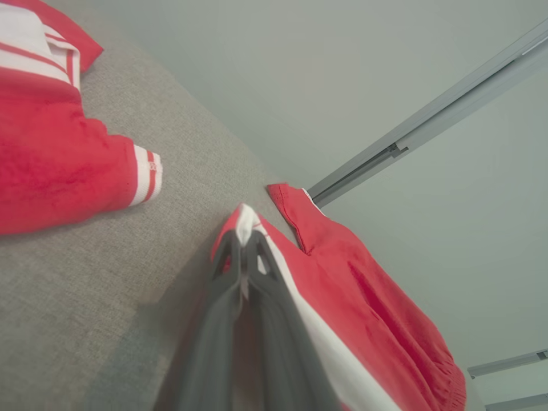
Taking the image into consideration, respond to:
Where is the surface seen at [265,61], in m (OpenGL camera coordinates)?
(-0.017, 0.282, -0.564)

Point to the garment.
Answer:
[248, 220]

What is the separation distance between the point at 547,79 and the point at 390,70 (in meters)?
0.28

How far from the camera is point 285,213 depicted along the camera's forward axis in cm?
30.5

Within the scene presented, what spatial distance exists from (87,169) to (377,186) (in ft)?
2.19

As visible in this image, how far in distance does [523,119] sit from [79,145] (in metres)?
0.75

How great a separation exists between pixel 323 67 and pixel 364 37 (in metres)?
0.08

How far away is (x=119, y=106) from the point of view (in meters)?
0.21

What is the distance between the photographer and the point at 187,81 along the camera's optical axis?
0.59m

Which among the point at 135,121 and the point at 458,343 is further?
the point at 458,343

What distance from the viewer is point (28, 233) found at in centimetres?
11.1

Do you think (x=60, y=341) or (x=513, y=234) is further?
(x=513, y=234)

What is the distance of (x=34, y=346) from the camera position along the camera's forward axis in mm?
94

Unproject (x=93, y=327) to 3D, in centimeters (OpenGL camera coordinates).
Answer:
(-7.9, -5.3, -11.2)

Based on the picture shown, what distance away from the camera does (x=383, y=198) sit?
0.71m

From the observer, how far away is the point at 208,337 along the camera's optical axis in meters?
0.06

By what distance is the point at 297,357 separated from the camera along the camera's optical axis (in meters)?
0.06

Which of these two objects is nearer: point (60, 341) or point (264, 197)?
point (60, 341)
